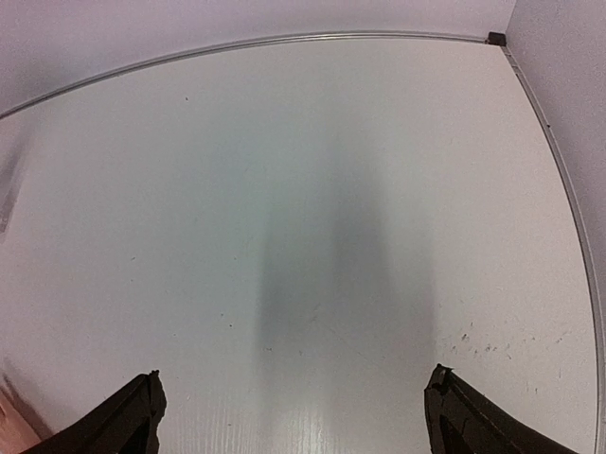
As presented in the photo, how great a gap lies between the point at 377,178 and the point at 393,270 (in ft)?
0.313

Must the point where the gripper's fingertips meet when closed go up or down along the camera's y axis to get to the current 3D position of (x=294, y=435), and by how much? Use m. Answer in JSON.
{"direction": "down", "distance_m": 0.122}

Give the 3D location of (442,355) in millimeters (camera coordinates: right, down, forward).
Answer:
(124, 108, 244)

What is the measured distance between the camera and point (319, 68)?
39.4 centimetres

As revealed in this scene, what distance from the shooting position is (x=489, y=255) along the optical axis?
27.1 centimetres

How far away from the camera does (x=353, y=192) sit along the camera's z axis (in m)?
0.316

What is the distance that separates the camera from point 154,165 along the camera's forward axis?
36.7 cm

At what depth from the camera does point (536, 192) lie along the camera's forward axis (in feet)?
0.942

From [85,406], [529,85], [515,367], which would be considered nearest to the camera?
[515,367]

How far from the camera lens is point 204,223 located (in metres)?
0.325

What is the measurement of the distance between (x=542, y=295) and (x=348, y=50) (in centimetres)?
38.3

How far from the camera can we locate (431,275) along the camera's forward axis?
0.273 metres

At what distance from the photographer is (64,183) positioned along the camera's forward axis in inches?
15.27

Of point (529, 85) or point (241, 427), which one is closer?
point (241, 427)

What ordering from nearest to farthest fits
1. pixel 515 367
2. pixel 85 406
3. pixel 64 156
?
pixel 515 367 → pixel 85 406 → pixel 64 156

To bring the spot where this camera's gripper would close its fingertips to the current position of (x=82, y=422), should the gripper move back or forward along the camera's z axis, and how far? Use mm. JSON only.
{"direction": "back", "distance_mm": 34}

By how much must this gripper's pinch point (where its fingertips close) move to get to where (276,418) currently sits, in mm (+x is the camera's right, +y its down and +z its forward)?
(-18, 109, 149)

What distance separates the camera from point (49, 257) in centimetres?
34.1

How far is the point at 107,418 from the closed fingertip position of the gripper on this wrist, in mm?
59

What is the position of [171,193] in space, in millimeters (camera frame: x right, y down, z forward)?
(-139, -38, 347)

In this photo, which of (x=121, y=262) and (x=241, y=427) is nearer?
(x=241, y=427)

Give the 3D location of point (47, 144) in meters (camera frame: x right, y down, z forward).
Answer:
(-0.428, -0.144, 0.438)

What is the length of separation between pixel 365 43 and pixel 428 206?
0.266 m

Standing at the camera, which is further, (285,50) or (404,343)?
(285,50)

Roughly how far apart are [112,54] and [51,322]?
46.4cm

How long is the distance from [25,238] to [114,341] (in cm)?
24.3

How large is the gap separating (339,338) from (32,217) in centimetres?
45.5
